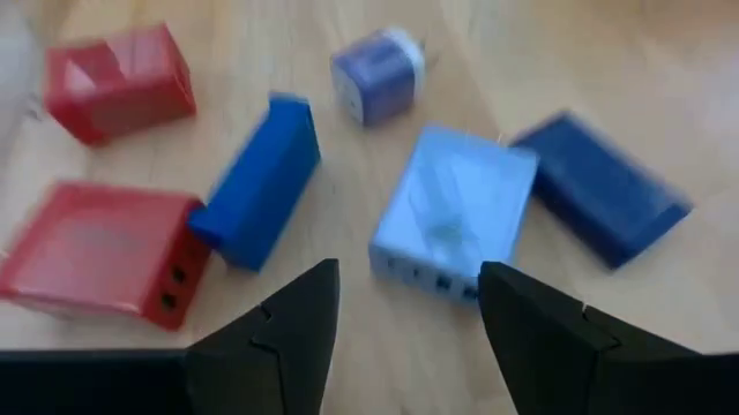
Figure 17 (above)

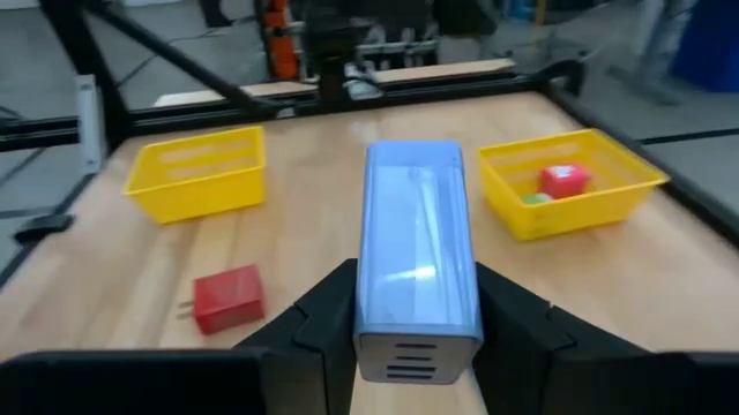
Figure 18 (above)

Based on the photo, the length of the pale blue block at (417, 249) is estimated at 6.3 cm.
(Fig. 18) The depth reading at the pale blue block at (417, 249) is 8.3 cm.
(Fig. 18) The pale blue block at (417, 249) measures 2.6 cm across.
